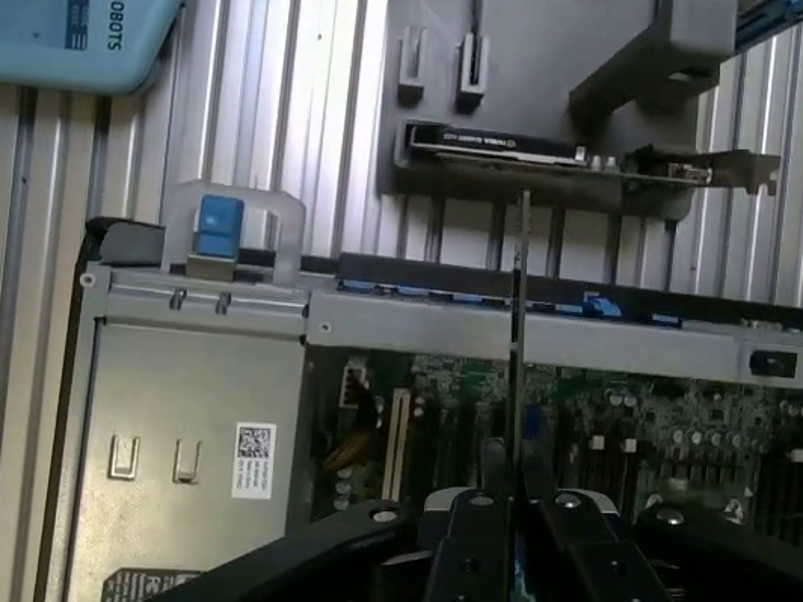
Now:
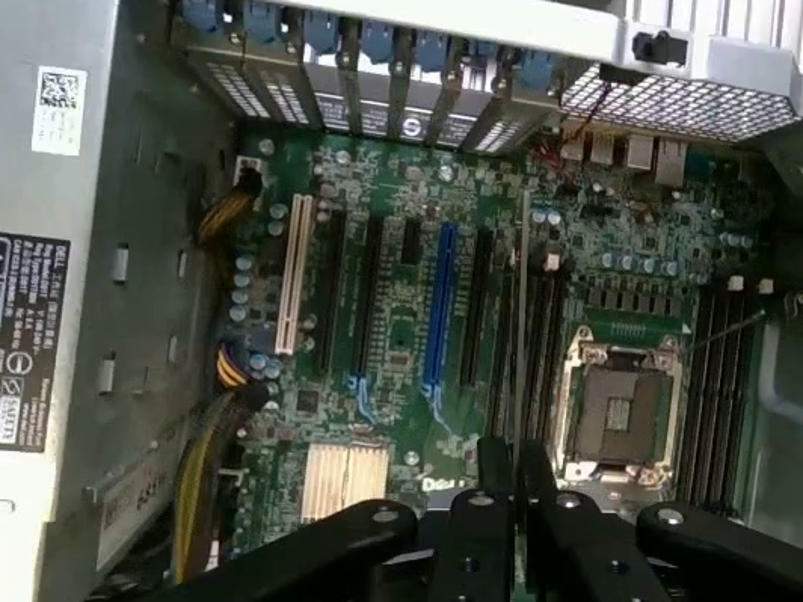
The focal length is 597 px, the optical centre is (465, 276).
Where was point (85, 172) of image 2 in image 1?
[276, 511]
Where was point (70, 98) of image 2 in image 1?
[263, 449]
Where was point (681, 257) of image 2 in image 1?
[744, 425]
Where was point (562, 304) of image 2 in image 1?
[635, 478]
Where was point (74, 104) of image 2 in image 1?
[267, 454]
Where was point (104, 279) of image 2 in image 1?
hidden
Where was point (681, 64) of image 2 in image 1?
[791, 375]
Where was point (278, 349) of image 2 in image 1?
hidden
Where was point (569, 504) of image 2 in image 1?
on the gripper
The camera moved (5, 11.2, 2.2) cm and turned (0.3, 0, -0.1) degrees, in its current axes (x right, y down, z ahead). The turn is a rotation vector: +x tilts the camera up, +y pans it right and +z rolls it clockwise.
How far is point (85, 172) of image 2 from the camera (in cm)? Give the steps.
Same point in image 1: (276, 511)
Lens distortion: small
With the camera's turn undone = (276, 511) rotated by (-0.3, 0, 0.1) degrees = (275, 514)
Parallax in y = 514 - 172 = 342 px
Pixels from centre = 514 - 276 = 238 px
Depth = (focal length * move down - pixels from centre * move ahead) / parallax = (597 * 11.2 - 238 * 2.2) / 342 = (6686.4 - 523.6) / 342 = 6162.8 / 342 = 18.0 cm
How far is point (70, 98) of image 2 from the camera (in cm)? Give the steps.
Same point in image 1: (263, 449)
Lens distortion: small
With the camera's turn undone = (263, 449) rotated by (-0.3, 0, 0.1) degrees = (262, 452)
Parallax in y = 452 - 98 = 354 px
Pixels from centre = 452 - 276 = 176 px
Depth = (focal length * move down - pixels from centre * move ahead) / parallax = (597 * 11.2 - 176 * 2.2) / 354 = (6686.4 - 387.2) / 354 = 6299.2 / 354 = 17.8 cm
